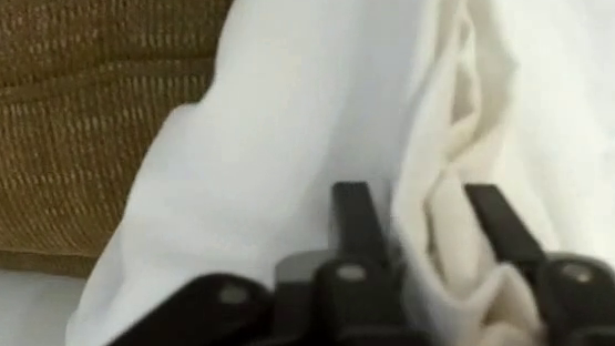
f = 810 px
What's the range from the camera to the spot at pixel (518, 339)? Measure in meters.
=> 0.131
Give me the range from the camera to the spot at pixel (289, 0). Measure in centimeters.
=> 17.2
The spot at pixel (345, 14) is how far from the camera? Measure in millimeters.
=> 168
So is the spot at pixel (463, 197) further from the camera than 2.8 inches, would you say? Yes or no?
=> yes
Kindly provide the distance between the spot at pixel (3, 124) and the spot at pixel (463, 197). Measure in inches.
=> 9.1
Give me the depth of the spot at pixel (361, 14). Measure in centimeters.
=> 16.6
